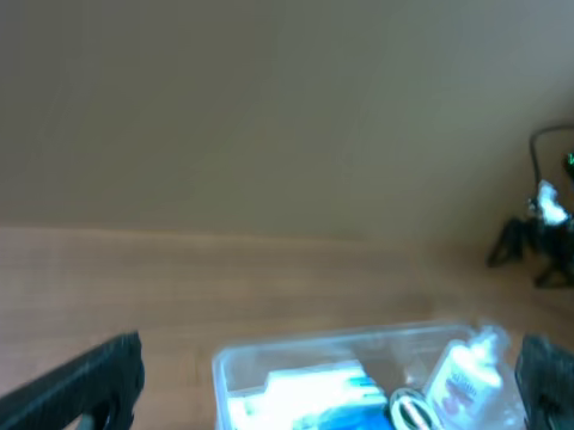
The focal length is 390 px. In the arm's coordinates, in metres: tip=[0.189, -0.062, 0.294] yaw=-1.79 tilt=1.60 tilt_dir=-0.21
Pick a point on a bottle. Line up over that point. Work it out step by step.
Bottle: at (465, 384)
Where the gripper would land: below the picture
Offset right in the picture ≈ 0.202 m
Offset up in the picture ≈ 0.224 m
Picture right, in the arm's axes = (cos(yaw), sin(yaw)) = (cos(-1.79), sin(-1.79)) = (-0.217, -0.976)
Picture up, in the arm's axes = (-sin(yaw), cos(yaw)) = (0.976, -0.217)
Move = offset right × picture right + offset up × picture up = 0.202 × (-0.217, -0.976) + 0.224 × (0.976, -0.217) = (0.175, -0.246) m
New position = tip + move = (0.189, -0.062) + (0.175, -0.246) = (0.364, -0.308) m
Distance to move = √(0.175² + (-0.246)²) = 0.302 m
Lined up before moving (within 0.02 m)? 0.302 ≥ 0.02, so no
